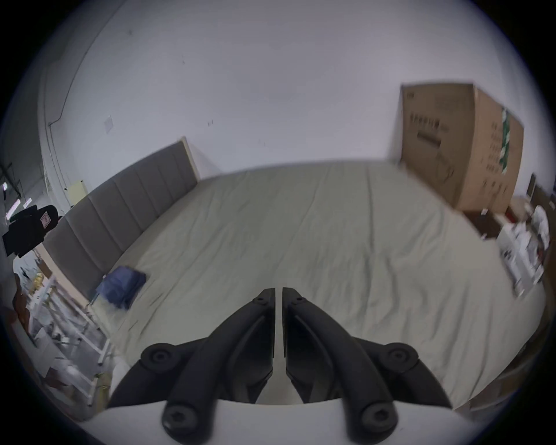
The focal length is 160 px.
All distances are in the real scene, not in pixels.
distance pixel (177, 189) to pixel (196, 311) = 93.6 centimetres
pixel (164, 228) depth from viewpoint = 68.2 centimetres
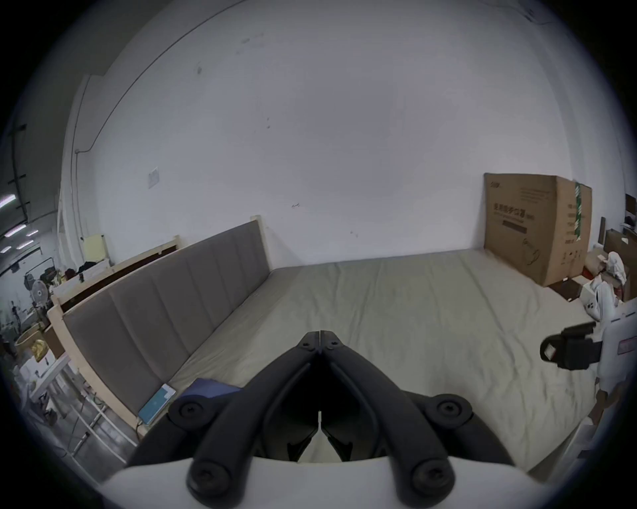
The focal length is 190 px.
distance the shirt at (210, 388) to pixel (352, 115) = 139.1 centimetres
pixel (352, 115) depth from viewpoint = 89.5 centimetres
